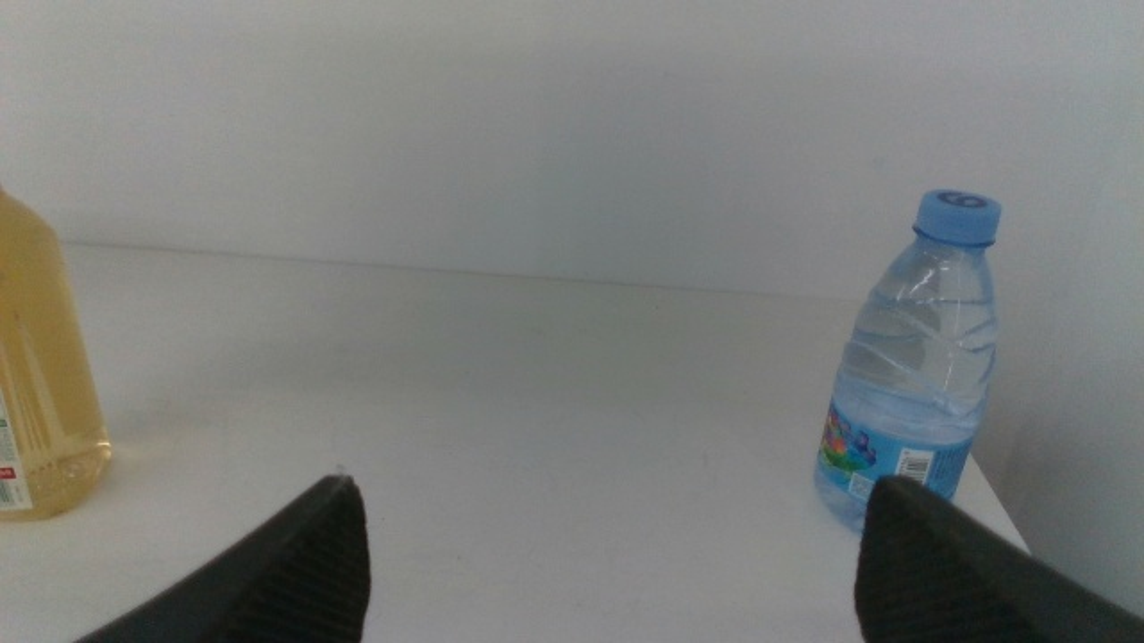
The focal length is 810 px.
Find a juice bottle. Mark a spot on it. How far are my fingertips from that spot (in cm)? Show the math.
Where the fingertips would meet: pixel (609, 543), depth ≈ 11.9 cm
Juice bottle: pixel (38, 365), depth ≈ 35.6 cm
Ahead = object depth − fingertip depth = 35.6 − 11.9 = 23.7 cm
Right of the fingertips ≈ -23.7 cm
Down from the fingertips ≈ -1.5 cm
Total distance = √(ahead² + right² + down²) = √(23.7² + (-23.7)² + (-1.5)²) = 33.6 cm
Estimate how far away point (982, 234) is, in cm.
33.1
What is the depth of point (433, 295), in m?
0.620
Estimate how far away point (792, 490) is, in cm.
43.1
